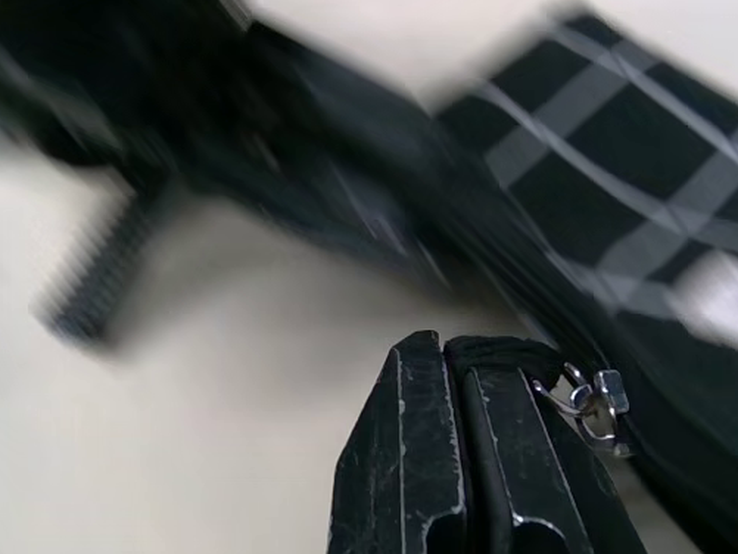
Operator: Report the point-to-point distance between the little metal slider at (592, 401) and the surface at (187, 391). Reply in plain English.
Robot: As the crow flies, the little metal slider at (592, 401) to the surface at (187, 391) is 9.5 cm.
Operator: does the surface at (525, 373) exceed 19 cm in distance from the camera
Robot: no
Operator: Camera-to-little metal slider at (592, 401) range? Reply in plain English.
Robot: In this image, the depth of the little metal slider at (592, 401) is roughly 9.0 cm.
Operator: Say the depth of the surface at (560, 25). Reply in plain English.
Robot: The surface at (560, 25) sits 19.7 cm from the camera.
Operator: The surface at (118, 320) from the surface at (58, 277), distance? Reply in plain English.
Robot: The estimated distance from the surface at (58, 277) to the surface at (118, 320) is 2.2 cm.
